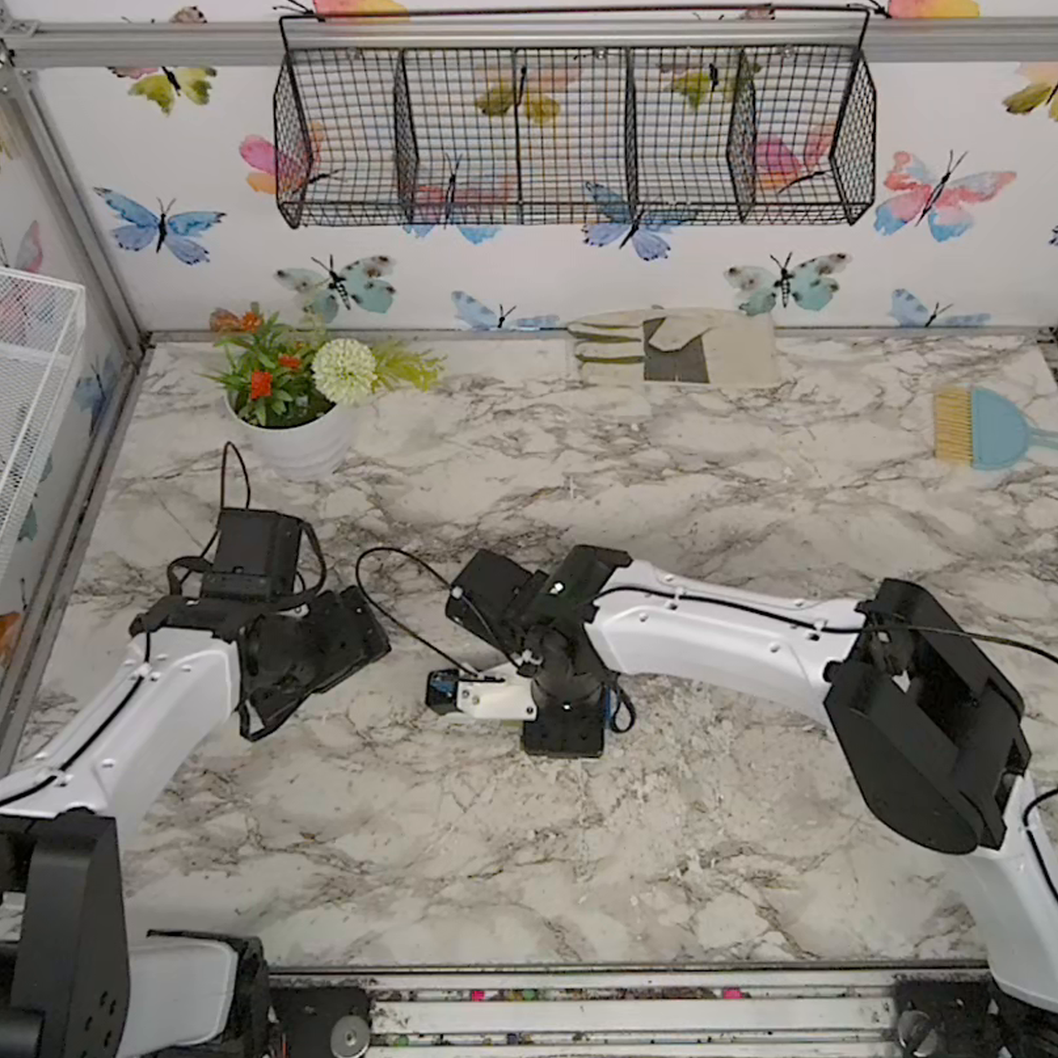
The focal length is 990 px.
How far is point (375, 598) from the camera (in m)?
1.004
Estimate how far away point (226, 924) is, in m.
0.815
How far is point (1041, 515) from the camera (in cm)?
107.1
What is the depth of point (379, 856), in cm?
84.6
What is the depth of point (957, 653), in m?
0.546
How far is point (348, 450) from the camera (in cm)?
111.2
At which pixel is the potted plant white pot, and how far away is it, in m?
(319, 443), 1.047 m
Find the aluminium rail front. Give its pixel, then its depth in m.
(834, 1028), 0.766 m
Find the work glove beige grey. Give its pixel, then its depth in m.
(717, 346), 1.225 m
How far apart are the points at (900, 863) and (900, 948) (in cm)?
6.7
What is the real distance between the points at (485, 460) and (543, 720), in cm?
37.9
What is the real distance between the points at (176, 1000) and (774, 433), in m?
0.806
